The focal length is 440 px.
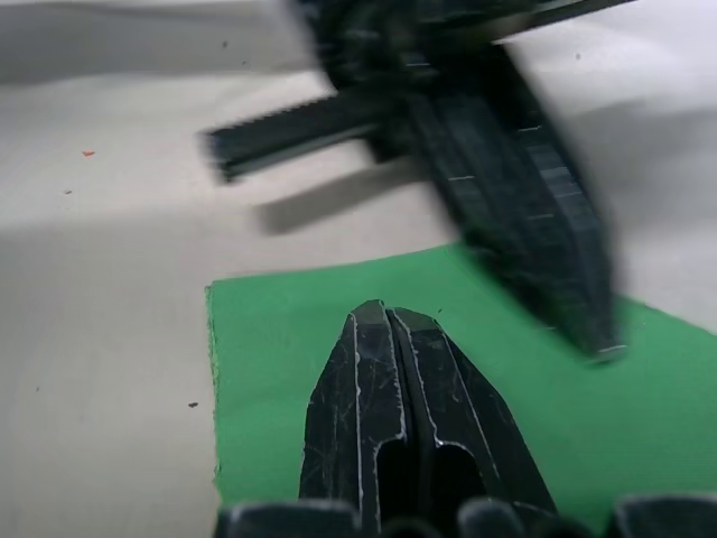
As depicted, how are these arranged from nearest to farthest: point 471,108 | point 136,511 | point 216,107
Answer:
point 136,511, point 471,108, point 216,107

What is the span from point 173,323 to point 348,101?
0.235ft

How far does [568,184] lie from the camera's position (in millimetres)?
101

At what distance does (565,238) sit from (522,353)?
0.027m

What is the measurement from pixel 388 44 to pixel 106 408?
108mm

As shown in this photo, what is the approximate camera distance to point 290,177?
135 millimetres

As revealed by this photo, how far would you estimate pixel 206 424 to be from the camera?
0.311 feet

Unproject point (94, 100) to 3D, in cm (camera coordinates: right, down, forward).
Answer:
(-9.7, -6.1, 15.9)

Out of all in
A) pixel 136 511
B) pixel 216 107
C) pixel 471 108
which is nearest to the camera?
pixel 136 511

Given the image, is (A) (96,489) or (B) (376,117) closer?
(A) (96,489)

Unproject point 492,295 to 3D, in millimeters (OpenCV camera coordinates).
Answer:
(33, 7, 108)

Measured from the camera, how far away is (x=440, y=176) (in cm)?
10.8

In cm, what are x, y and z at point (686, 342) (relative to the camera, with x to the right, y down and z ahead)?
(7.5, 1.8, 9.9)

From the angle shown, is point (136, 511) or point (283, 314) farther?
point (283, 314)

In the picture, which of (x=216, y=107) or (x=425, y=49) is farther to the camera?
(x=216, y=107)

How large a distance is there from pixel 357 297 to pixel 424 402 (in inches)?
1.90

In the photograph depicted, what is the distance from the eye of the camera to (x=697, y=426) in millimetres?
89

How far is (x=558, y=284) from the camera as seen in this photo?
3.73 inches

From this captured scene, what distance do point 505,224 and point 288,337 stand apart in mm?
57

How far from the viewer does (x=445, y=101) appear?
0.356 ft

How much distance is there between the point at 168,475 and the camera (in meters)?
0.089

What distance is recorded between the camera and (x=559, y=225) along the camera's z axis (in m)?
0.097

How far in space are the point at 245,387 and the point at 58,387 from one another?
0.144 ft
